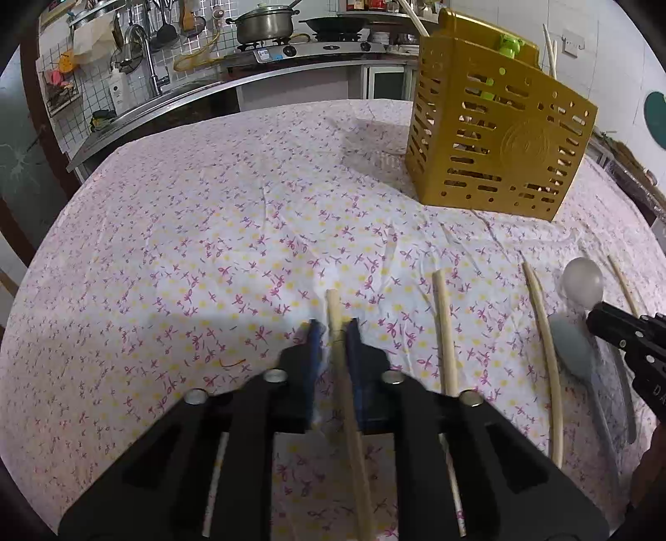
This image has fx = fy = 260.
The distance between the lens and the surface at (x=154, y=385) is 4.0 inches.
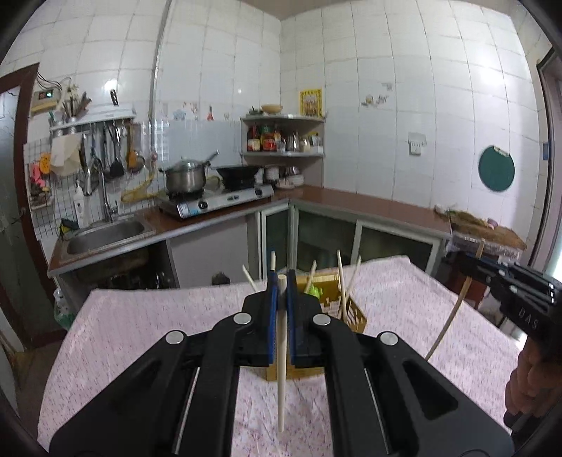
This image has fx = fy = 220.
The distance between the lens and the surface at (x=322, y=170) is 76.2 inches.
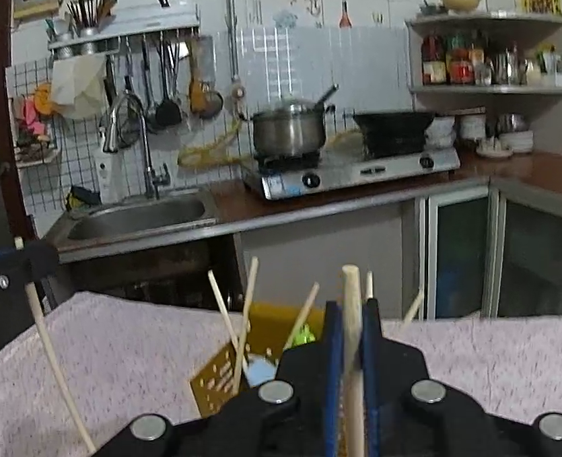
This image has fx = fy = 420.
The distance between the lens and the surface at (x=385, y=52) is 67.1 inches.
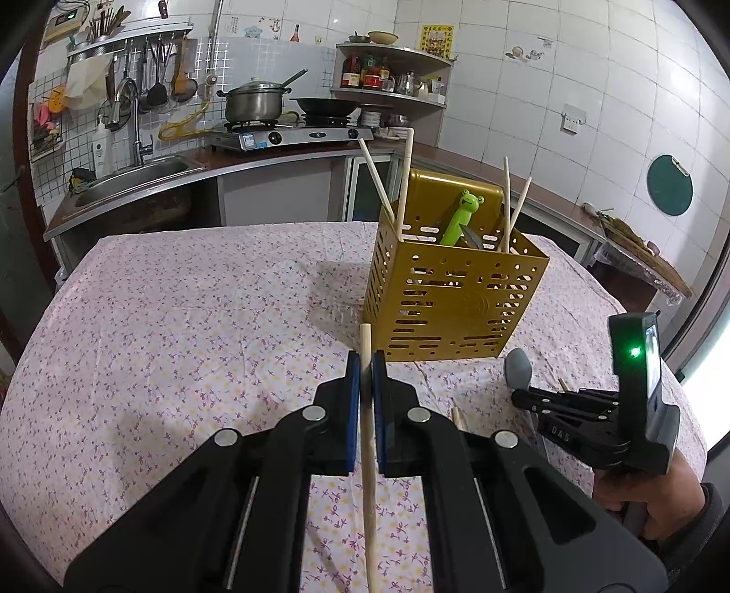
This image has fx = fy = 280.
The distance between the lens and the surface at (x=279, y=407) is 8.2 inches.
